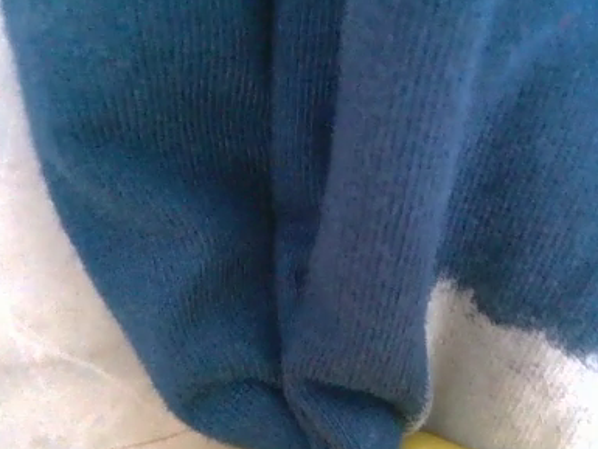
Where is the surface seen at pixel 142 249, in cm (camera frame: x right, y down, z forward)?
(-1.8, 0.3, 7.4)

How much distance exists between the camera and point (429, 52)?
0.061m

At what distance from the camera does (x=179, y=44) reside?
0.223 ft

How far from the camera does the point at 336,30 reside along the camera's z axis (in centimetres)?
6.7

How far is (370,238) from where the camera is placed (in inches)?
2.70

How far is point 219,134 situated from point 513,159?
0.116 feet

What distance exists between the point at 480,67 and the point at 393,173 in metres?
0.017

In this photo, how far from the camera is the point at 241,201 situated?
2.99 inches

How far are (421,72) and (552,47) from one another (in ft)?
0.065

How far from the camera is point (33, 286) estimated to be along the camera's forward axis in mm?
75

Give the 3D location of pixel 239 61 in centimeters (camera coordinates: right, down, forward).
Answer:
(-0.7, -1.8, 7.0)

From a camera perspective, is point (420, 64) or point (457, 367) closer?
point (420, 64)

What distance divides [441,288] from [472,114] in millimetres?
23

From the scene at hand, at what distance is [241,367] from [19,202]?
0.105 feet

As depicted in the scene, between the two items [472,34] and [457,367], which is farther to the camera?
[457,367]

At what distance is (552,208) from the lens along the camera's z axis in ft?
0.242

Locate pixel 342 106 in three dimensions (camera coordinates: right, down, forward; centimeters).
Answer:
(0.5, -1.3, 6.7)

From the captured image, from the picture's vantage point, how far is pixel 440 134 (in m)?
0.065

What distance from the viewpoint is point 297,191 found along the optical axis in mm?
75

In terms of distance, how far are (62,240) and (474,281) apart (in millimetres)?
51
